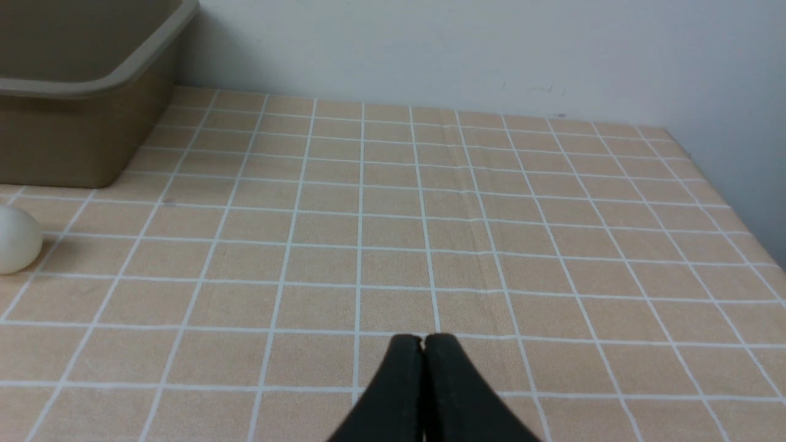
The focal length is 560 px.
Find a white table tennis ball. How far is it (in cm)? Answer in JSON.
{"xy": [20, 229], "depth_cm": 31.8}
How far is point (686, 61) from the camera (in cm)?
54.4
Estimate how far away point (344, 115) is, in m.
0.543
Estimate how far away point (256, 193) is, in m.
0.421
